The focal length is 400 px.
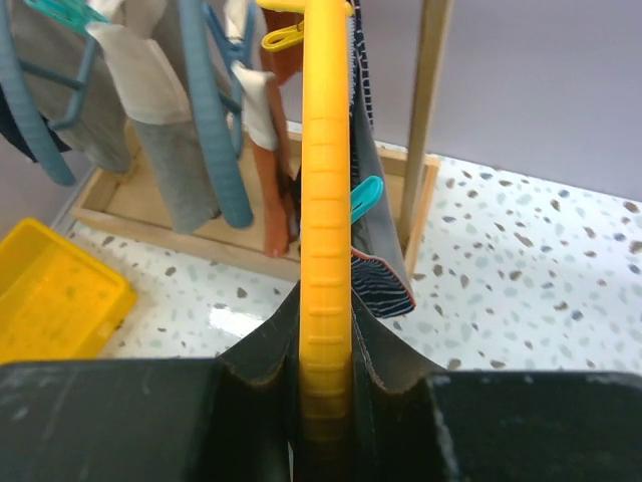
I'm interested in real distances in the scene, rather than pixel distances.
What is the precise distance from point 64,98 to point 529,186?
2.095ft

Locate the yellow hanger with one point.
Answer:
(284, 39)

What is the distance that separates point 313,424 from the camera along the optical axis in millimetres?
84

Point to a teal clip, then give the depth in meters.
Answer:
(367, 196), 0.146 meters

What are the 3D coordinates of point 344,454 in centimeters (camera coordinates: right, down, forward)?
(0.3, 4.4, 8.3)

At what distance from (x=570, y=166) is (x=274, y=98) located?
1.728 feet

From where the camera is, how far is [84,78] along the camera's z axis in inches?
10.39

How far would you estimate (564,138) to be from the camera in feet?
1.816

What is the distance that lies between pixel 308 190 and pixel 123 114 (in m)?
0.441

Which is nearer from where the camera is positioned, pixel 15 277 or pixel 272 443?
pixel 272 443

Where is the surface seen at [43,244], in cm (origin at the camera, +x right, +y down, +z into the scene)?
(-49.5, -0.4, 67.7)

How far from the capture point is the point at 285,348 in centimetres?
8.6

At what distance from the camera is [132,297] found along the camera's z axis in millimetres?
617

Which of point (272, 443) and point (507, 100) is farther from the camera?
point (507, 100)

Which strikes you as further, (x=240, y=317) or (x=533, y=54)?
(x=240, y=317)

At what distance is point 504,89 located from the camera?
51.9 centimetres

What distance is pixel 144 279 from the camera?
64.8 centimetres

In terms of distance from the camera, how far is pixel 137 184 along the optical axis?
722 millimetres

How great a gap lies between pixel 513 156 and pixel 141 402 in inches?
26.97
